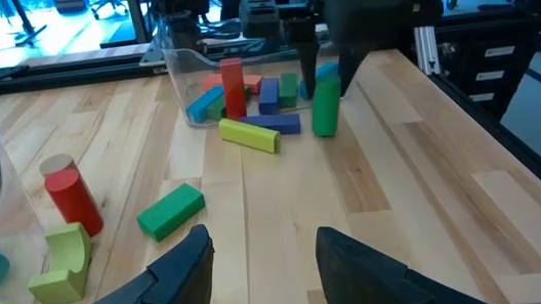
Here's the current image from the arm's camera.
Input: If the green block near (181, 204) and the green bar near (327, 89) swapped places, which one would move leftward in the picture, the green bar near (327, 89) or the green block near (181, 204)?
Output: the green bar
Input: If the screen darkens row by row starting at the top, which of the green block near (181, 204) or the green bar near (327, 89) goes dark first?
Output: the green bar
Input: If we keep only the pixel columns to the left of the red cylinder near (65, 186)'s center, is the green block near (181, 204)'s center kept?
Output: no
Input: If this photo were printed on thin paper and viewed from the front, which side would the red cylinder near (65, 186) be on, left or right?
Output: left
